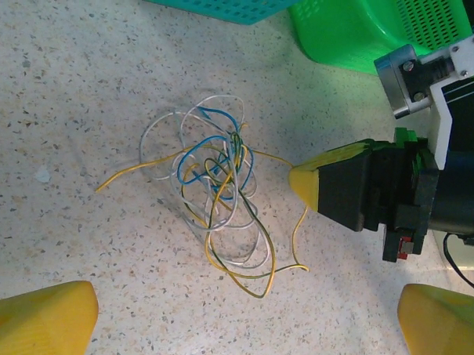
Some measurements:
For a grab at the centre of this view, which way would the grab be too far relative to the green basket at pixel (341, 33), left or right?
A: right
B: left
=> B
From the middle of the image, which direction, right or left, should a sideways sweep go so that it reaches the border having never met the green basket at pixel (341, 33)?
A: right
B: left
=> B
